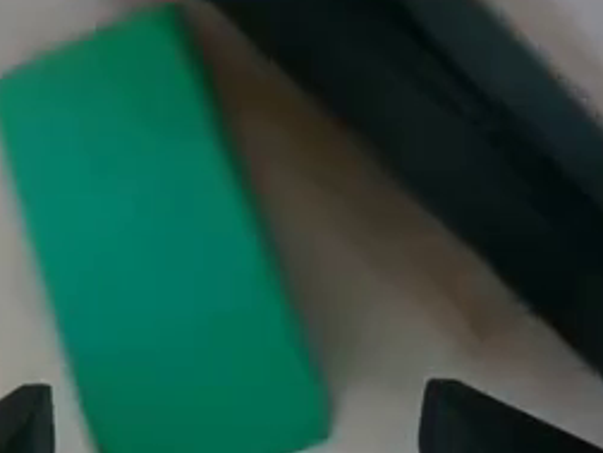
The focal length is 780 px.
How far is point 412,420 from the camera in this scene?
4.27 inches

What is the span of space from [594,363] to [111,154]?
67 mm

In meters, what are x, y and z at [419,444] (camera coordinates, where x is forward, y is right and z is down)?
(0.108, 0.016, 0.030)

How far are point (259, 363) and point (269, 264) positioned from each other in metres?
0.012

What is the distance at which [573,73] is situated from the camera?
3.73 inches

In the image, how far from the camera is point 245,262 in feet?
0.307

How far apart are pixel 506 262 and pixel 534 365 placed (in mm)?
15

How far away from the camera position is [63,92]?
91mm

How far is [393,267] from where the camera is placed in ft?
0.336

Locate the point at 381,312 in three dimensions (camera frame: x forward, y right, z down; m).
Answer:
(0.104, 0.010, 0.011)

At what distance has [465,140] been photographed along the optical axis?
0.096 m

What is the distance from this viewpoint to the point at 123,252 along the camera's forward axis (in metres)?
0.093

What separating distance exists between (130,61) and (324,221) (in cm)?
3.1

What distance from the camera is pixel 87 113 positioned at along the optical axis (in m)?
0.091

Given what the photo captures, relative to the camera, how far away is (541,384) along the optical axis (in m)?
0.108

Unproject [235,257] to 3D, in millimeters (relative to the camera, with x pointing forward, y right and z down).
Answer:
(93, -8, 4)

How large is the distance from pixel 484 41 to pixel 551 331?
1.52 inches
